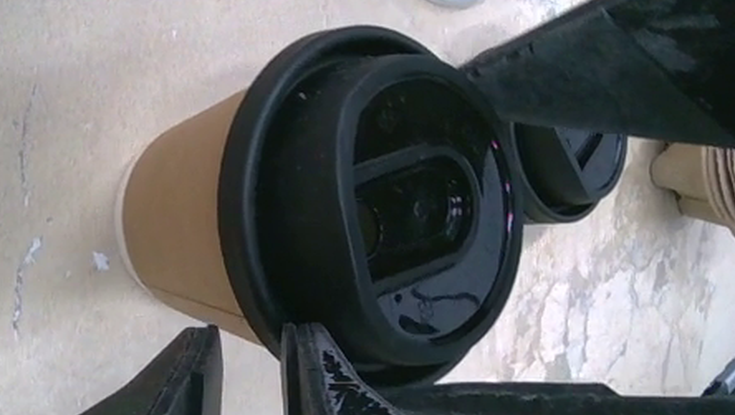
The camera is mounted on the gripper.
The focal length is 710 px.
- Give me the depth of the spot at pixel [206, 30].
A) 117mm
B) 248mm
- B
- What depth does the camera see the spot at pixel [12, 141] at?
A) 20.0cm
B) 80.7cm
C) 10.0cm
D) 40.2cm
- A
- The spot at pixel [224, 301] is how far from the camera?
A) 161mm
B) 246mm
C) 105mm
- A
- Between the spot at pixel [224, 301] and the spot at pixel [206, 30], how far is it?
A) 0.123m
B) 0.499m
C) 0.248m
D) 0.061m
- A
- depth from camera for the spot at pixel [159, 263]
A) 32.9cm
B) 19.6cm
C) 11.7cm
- B
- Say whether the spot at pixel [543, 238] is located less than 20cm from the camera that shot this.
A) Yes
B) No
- B
